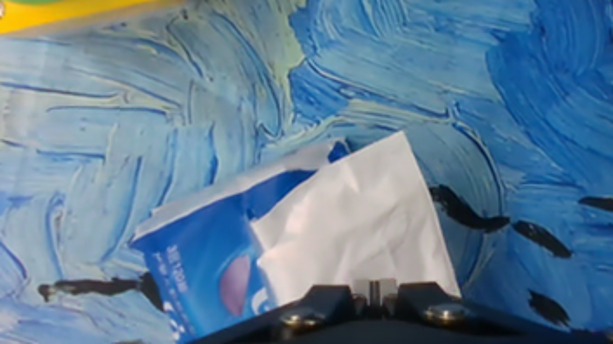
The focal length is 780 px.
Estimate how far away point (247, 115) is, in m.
0.348
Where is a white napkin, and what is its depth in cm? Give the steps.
Location: (351, 230)
Endpoints: (261, 269), (434, 211)
Size in the image = √((434 − 261)² + (269 − 211)²) = 182 px
True size ≈ 6.9 cm
Depth = focal length × true size / size in the image = 780 × 6.9 / 182 = 29.6 cm
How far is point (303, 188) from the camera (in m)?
0.298
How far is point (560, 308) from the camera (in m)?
0.355
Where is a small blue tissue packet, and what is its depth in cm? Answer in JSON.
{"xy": [197, 244], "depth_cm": 30.1}
